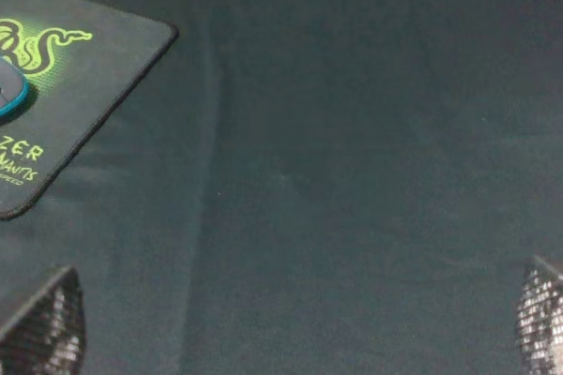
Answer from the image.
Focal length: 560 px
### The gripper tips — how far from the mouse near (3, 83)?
43.8 centimeters.

